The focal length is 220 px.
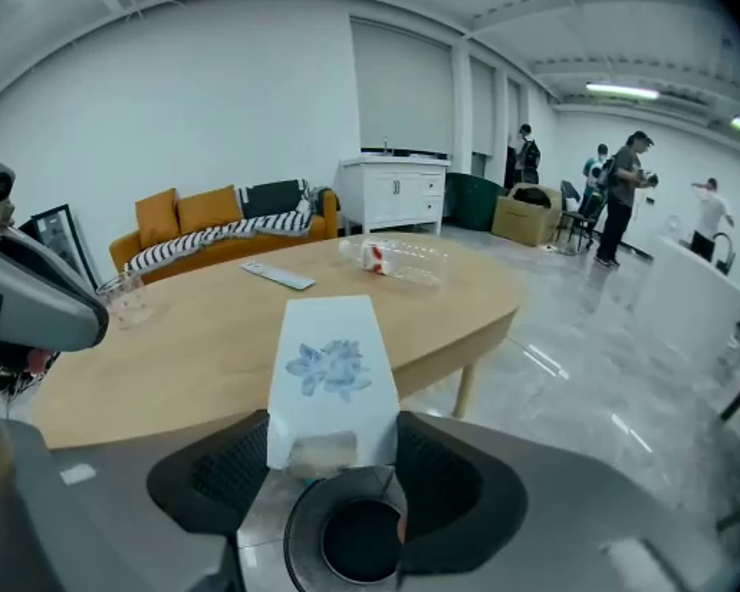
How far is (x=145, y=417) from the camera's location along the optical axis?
0.133 m

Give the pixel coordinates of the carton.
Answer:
(328, 364)

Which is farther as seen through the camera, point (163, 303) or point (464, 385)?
point (464, 385)

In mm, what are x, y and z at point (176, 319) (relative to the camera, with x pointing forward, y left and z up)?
(283, 330, -38)

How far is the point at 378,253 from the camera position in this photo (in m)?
0.392

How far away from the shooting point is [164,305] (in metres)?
0.322

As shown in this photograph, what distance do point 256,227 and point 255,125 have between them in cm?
107.0

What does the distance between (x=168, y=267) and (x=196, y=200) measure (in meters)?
0.680

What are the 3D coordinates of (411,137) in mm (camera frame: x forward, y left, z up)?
(2404, -568, 1960)

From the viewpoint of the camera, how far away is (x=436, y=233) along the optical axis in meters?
2.433

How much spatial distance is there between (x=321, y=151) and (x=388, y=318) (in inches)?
86.33

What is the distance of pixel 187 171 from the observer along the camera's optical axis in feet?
4.436

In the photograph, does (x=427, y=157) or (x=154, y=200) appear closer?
(x=154, y=200)

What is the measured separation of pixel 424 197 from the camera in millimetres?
2130

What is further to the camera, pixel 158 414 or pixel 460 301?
pixel 460 301

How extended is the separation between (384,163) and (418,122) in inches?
49.41

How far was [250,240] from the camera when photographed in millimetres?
1343

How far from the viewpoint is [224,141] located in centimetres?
141.7
